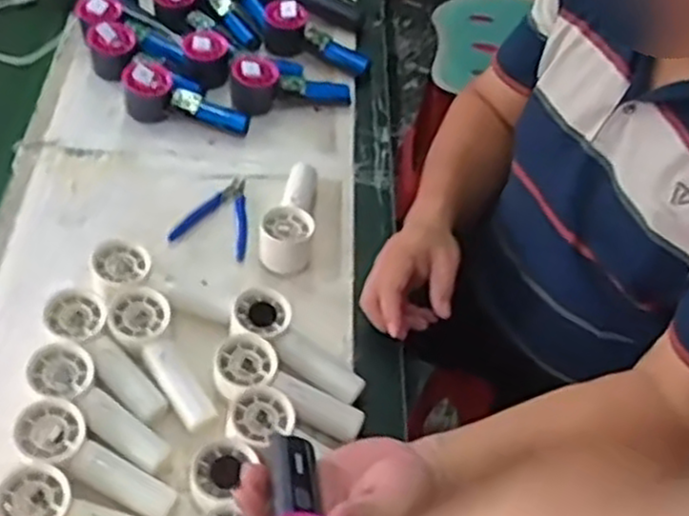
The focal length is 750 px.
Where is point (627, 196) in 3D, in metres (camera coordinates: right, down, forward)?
(0.261, -0.056, 0.699)

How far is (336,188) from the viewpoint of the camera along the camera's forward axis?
89.3cm

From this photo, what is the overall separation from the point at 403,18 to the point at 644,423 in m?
1.76

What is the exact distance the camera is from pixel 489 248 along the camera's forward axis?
2.770 feet

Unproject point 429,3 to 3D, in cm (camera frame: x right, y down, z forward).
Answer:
(24.6, -73.8, 222.5)

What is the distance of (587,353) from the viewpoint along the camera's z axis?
78.5 cm

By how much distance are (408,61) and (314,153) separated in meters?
1.30

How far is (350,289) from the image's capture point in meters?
0.81

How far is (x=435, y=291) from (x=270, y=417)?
21.2 cm

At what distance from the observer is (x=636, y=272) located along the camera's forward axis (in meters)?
0.70

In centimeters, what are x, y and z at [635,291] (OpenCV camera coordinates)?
(27.3, 3.2, 70.8)

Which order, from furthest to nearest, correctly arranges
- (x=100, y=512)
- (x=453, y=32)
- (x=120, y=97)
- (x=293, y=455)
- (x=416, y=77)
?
(x=416, y=77) → (x=453, y=32) → (x=120, y=97) → (x=100, y=512) → (x=293, y=455)

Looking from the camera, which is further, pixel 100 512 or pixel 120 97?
pixel 120 97

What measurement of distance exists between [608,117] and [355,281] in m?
0.30

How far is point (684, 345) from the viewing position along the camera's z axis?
63.0 cm

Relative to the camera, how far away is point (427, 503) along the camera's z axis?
1.741 feet

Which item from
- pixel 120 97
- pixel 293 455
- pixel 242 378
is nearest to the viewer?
pixel 293 455

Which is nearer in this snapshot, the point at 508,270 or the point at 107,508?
the point at 107,508

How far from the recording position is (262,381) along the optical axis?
2.264ft

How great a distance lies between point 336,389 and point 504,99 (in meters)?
0.41

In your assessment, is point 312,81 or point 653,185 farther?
point 312,81

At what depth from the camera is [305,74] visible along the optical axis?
996 millimetres

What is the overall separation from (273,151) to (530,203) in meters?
0.32
